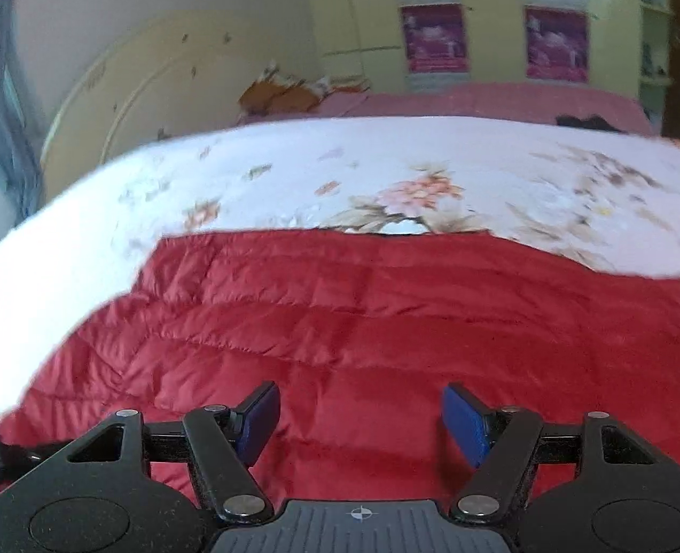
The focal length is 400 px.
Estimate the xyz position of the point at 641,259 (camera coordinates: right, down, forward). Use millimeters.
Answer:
(268, -19, 284)

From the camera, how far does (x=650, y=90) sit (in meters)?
1.869

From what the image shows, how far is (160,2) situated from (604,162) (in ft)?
5.345

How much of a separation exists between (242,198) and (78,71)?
1.084m

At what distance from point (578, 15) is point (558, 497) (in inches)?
97.70

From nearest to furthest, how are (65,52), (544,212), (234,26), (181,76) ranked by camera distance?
(544,212), (65,52), (181,76), (234,26)

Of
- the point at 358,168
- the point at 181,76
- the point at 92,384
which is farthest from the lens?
the point at 181,76

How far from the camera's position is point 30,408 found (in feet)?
0.682

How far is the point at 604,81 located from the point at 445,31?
38.75 inches

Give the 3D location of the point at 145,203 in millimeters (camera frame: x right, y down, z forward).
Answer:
(-311, -118, 581)

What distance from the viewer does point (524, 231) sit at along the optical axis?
34.7 centimetres

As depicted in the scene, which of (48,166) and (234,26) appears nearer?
(48,166)

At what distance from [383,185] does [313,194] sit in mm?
83

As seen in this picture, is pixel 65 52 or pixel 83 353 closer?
pixel 83 353

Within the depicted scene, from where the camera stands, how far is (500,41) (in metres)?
1.880

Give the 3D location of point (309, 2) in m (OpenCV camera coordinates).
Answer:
(-0.221, -1.729, 2.098)

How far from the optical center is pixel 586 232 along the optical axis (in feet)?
1.082

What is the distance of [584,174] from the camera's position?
416mm

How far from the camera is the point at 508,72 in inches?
77.74

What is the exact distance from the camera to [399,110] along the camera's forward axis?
1.620m

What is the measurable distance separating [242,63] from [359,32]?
0.900 meters

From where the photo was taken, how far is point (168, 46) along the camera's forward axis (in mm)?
1280

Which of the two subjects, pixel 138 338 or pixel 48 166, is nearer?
pixel 138 338
